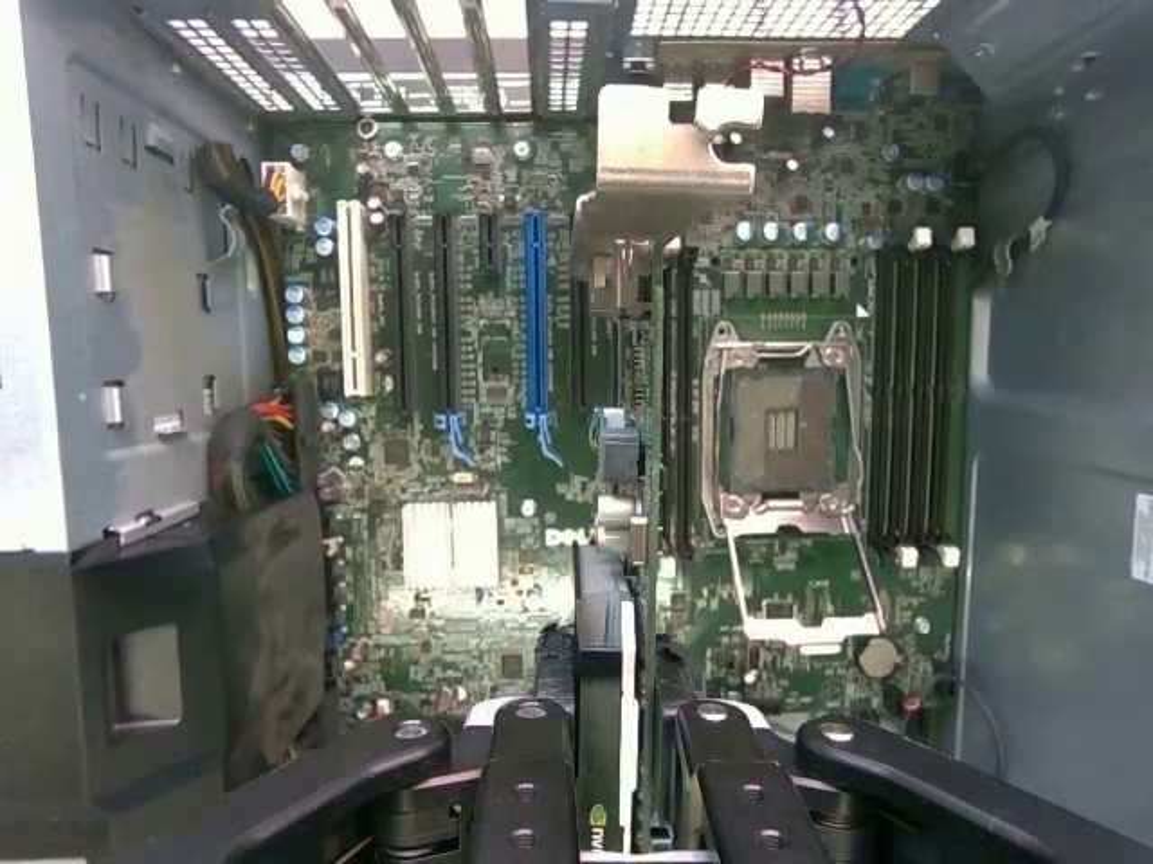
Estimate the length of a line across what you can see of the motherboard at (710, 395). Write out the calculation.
Actual span ≈ 30.3 cm
Endpoints: (322, 405), (963, 390)
Span in pixels = √((963 - 322)² + (405 - 390)²) = 641 px
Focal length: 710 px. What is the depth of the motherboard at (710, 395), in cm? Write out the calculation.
Depth = focal length × actual span / span in pixels = 710 × 30.3 / 641 = 33.6 cm
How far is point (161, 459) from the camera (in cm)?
23.5
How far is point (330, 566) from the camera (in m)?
0.338
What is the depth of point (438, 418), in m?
0.321
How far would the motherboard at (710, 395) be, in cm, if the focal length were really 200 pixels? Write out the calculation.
Depth = focal length × actual span / span in pixels = 200 × 30.3 / 641 = 9.5 cm
